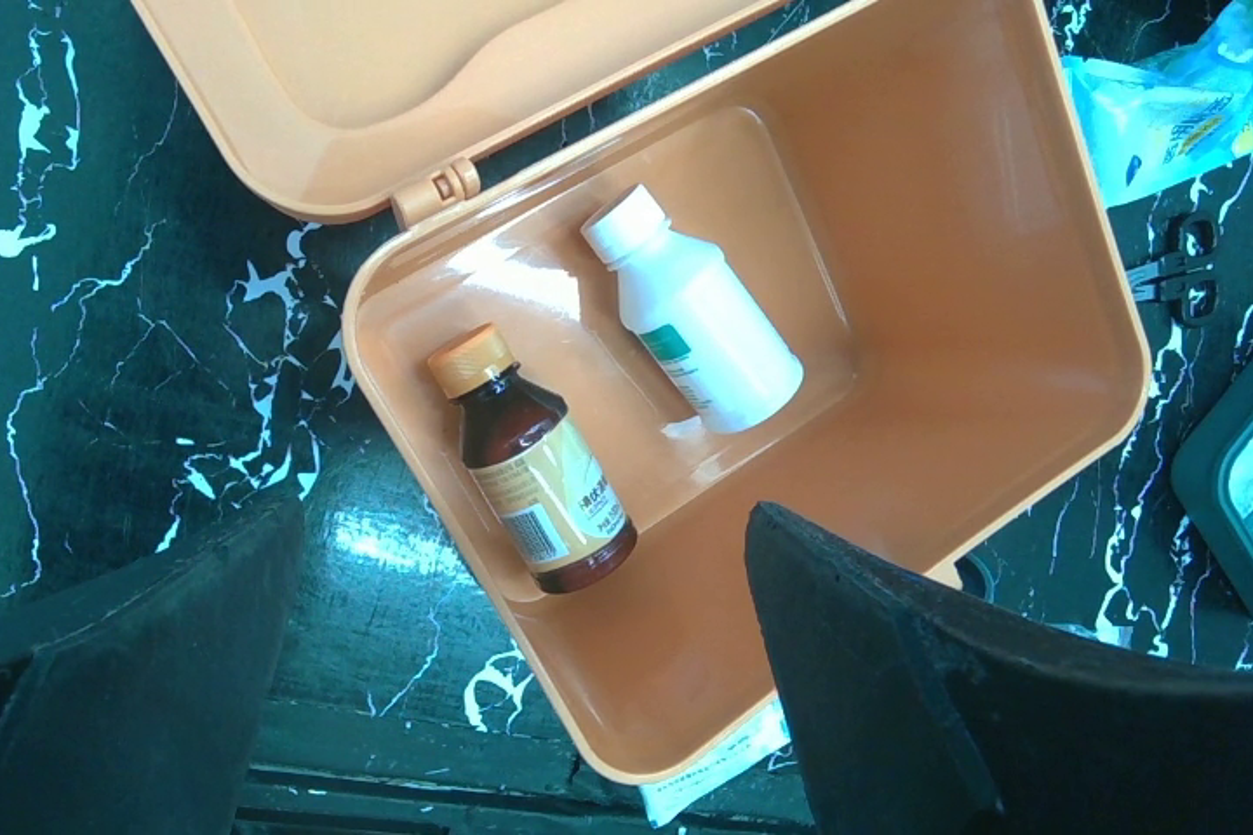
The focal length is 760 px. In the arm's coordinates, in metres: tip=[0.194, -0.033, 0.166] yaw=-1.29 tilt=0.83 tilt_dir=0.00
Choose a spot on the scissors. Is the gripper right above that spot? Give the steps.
Scissors: at (1173, 279)
Going straight down, the gripper lands at: (410, 435)
Gap right in the picture ≈ 0.412 m
Gap up in the picture ≈ 0.076 m
Picture right, in the arm's axes = (cos(yaw), sin(yaw)) = (cos(-1.29), sin(-1.29)) = (0.277, -0.961)
Picture up, in the arm's axes = (-sin(yaw), cos(yaw)) = (0.961, 0.277)
Move = gap right × picture right + gap up × picture up = 0.412 × (0.277, -0.961) + 0.076 × (0.961, 0.277) = (0.187, -0.375) m
Goal = tip + move = (0.194, -0.033) + (0.187, -0.375) = (0.381, -0.408) m
Distance to move = √(0.187² + (-0.375)²) = 0.419 m
Lined up (within 0.02 m)? 0.419 ≥ 0.02, so no
